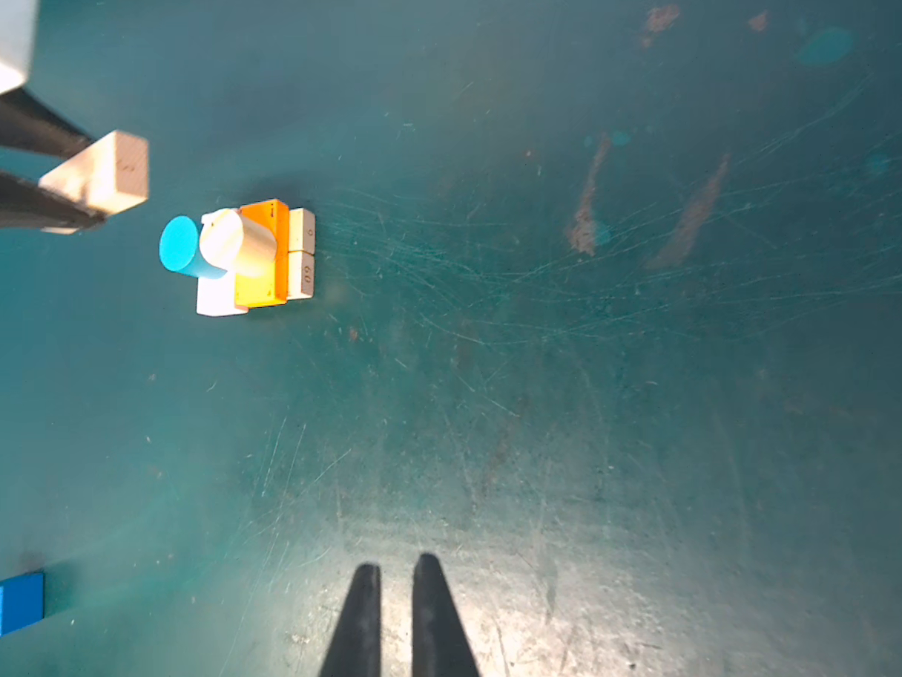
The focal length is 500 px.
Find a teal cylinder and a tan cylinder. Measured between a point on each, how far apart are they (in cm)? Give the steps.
Teal cylinder: at (179, 244), depth ≈ 28.2 cm
Tan cylinder: at (236, 240), depth ≈ 26.4 cm
Gap across the image ≈ 3.8 cm
Depth gap = 28.2 − 26.4 = 1.8 cm
Distance = √(gap across the image² + depth gap²) = √(3.8² + 1.8²) = 4.2 cm
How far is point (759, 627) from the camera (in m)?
0.196
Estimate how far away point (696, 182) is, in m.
0.228
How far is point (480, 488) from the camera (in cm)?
24.9
